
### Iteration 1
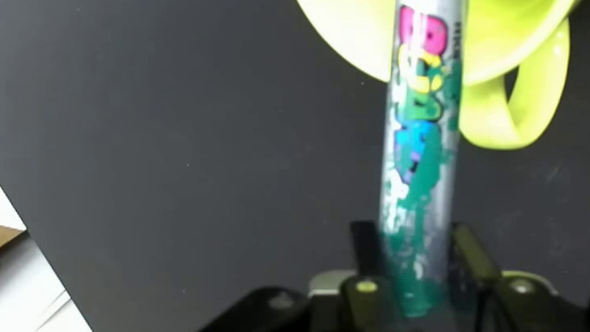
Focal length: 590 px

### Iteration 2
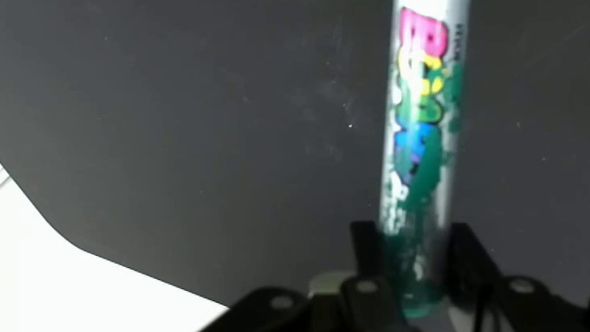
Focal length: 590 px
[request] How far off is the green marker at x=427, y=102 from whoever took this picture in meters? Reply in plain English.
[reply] It's 0.143 metres away.
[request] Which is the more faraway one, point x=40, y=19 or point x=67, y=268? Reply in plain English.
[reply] I'd go with point x=67, y=268.
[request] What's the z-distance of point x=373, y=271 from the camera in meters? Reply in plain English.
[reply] 0.136 metres, roughly.
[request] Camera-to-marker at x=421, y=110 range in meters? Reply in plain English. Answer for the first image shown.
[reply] The marker at x=421, y=110 sits about 0.151 metres away.
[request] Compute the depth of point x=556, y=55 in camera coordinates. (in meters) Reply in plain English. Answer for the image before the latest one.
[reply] That's 0.205 metres.
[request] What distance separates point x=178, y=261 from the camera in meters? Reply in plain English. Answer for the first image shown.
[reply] It's about 0.541 metres away.
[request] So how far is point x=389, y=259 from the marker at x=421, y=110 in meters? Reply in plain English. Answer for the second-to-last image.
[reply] I'd say 0.041 metres.
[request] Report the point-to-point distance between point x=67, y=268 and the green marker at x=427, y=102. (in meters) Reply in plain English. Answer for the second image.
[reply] Straight line: 1.548 metres.
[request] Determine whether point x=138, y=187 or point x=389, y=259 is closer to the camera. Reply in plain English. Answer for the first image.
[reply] Point x=389, y=259 is nearer.
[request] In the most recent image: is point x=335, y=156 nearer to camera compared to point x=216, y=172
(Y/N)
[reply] Y
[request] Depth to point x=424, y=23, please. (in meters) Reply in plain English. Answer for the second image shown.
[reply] It's about 0.139 metres away.
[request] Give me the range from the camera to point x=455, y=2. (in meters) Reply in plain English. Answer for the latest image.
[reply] About 0.137 metres from the camera.
